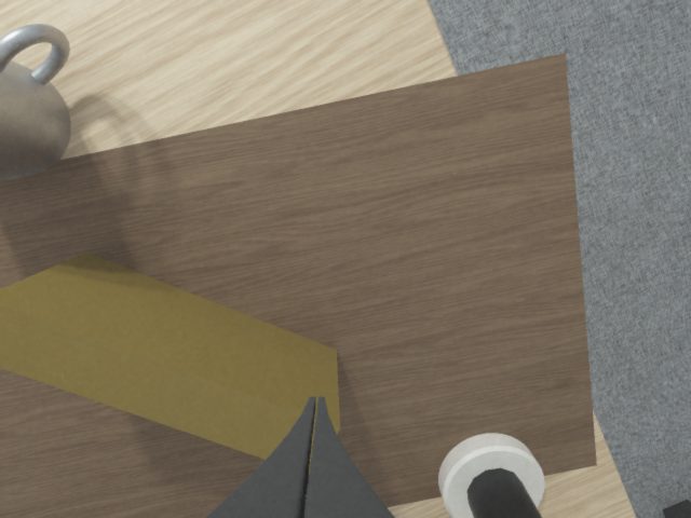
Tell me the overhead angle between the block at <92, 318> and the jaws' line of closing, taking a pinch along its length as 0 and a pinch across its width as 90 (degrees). 23
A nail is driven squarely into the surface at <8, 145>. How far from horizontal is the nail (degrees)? 0
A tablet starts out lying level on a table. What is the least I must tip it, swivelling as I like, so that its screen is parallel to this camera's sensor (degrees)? 14
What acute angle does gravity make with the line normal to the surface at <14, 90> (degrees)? 89
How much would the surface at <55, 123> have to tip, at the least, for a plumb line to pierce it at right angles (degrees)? 86
